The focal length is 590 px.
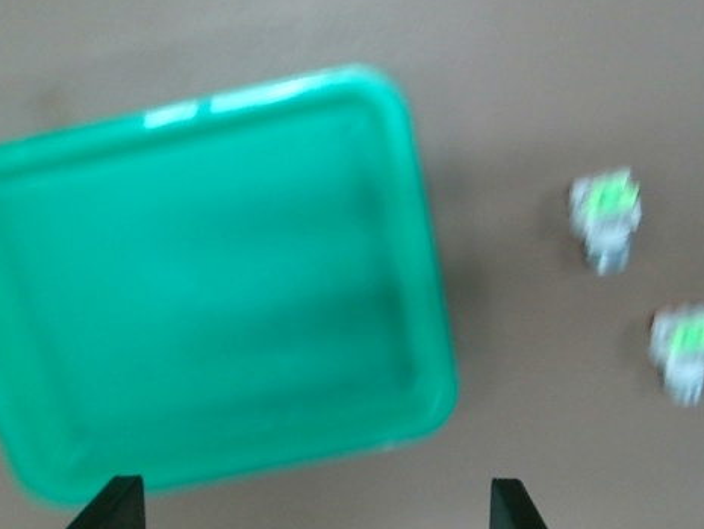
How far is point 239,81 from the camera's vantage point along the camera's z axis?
39.6 cm

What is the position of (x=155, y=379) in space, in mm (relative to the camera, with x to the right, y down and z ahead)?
(-151, 89, 451)

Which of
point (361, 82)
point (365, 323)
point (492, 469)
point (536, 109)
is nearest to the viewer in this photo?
point (361, 82)

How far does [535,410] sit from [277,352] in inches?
8.30

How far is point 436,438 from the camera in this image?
0.473 m

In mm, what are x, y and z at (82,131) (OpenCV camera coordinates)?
(-177, -87, 385)

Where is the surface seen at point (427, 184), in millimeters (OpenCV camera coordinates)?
(54, -57, 418)

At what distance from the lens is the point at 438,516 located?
1.619 feet

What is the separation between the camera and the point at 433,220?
1.393 ft

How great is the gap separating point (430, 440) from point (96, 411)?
0.266 metres

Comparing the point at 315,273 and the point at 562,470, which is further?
the point at 562,470

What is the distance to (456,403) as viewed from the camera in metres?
0.465

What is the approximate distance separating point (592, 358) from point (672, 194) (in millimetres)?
137

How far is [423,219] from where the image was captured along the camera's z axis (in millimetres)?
399

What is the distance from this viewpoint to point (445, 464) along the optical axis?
480 mm

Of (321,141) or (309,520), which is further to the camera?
(309,520)

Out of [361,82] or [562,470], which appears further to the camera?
[562,470]

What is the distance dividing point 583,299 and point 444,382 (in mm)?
125

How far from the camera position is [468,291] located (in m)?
0.440

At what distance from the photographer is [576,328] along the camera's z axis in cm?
45.1

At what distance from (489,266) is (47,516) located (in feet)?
1.362

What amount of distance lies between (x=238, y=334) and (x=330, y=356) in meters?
0.072

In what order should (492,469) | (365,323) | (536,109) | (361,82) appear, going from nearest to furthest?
(361,82) < (536,109) < (365,323) < (492,469)
